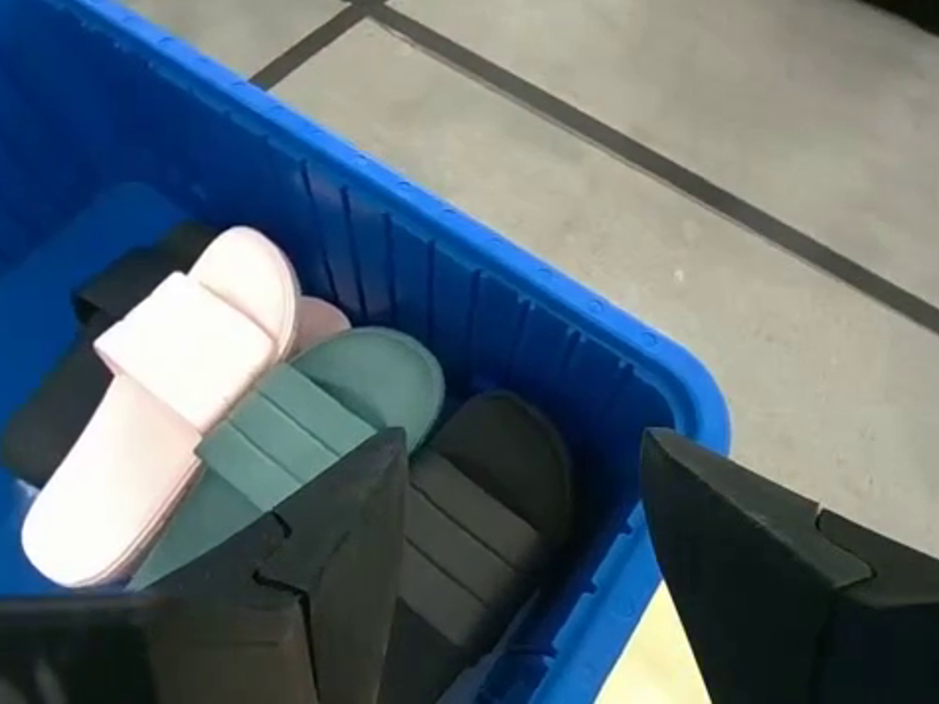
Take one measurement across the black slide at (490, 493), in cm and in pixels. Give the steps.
True size: about 15.2 cm
Opposite edges: (468, 668), (504, 393)
Size in the image = sqrt((504 - 468)^2 + (668 - 393)^2) = 277 px
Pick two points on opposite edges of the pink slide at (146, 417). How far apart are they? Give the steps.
True size: about 23.3 cm
Opposite edges: (28, 552), (285, 260)
Size in the image = sqrt((285 - 28)^2 + (552 - 260)^2) = 389 px
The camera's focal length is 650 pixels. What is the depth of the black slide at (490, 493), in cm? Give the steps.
Depth = focal length * true size / size in the image = 650 * 15.2 / 277 = 35.7 cm
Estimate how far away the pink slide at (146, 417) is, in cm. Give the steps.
Depth = focal length * true size / size in the image = 650 * 23.3 / 389 = 38.9 cm
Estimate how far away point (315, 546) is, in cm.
6.4
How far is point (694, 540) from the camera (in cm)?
8.7
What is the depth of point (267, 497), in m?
0.348
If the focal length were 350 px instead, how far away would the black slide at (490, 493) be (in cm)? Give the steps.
Depth = focal length * true size / size in the image = 350 * 15.2 / 277 = 19.2 cm
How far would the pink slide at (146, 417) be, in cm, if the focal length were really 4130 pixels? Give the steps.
Depth = focal length * true size / size in the image = 4130 * 23.3 / 389 = 247.4 cm
